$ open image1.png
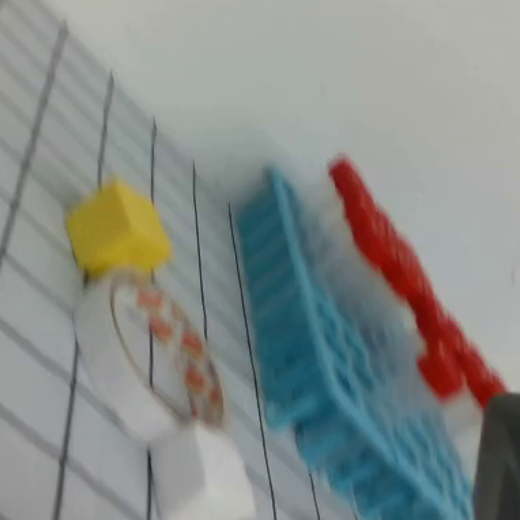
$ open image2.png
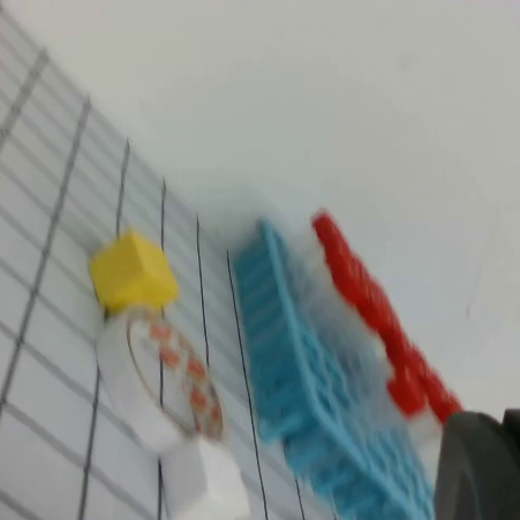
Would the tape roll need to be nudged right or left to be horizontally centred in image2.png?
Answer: right
